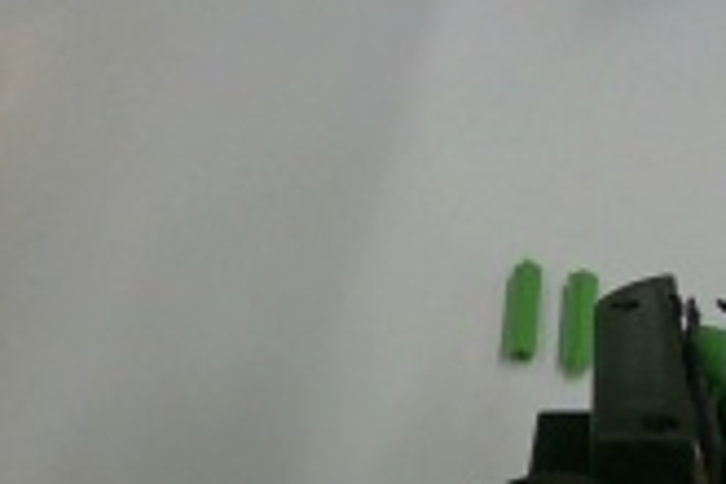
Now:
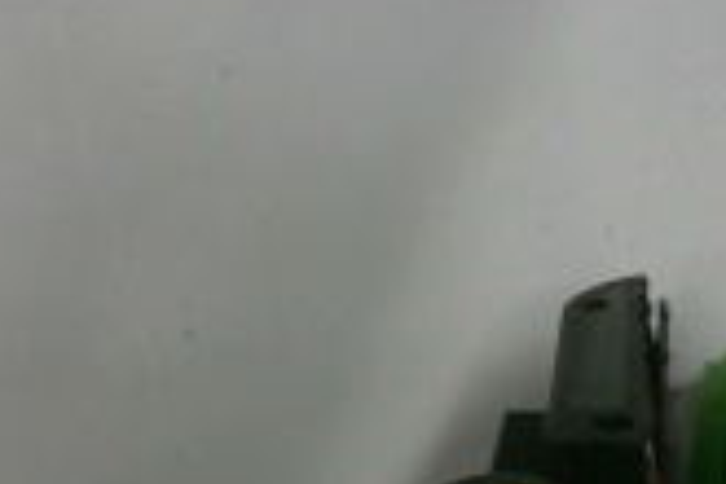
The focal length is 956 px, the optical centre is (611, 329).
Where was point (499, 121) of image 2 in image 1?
[391, 156]
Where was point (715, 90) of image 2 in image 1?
[505, 119]
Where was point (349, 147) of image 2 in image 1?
[316, 183]
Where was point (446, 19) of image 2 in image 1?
[355, 110]
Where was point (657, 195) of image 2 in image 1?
[479, 179]
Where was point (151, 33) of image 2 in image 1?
[204, 145]
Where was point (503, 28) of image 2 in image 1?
[386, 109]
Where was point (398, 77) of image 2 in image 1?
[334, 144]
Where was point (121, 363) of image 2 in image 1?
[225, 299]
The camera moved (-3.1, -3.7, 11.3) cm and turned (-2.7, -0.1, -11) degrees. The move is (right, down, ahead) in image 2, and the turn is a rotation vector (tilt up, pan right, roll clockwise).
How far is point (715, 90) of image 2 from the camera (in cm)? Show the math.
Match in image 1: (505, 119)
Lens distortion: small
Corrected for the turn = (505, 119) rotated by (2.7, 0.1, 11) degrees = (552, 55)
Disparity in x = 552 - 715 = -163 px
Pixels from centre = 552 - 611 = -59 px
Depth = (focal length * move right - pixels from centre * move ahead) / disparity = (956 * (-3.1) - (-59) * 11.3) / (-163) = (-2963.6 - (-666.7)) / (-163) = -2296.9 / (-163) = 14.1 cm
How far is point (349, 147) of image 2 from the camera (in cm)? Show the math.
Match in image 1: (316, 183)
Lens distortion: small
Corrected for the turn = (316, 183) rotated by (2.7, 0.1, 11) degrees = (353, 83)
Disparity in y = 83 - 147 = -64 px
Pixels from centre = 83 - 329 = -246 px
Depth = (focal length * move down - pixels from centre * move ahead) / disparity = (956 * (-3.7) - (-246) * 11.3) / (-64) = (-3537.2 - (-2779.8)) / (-64) = -757.4 / (-64) = 11.8 cm
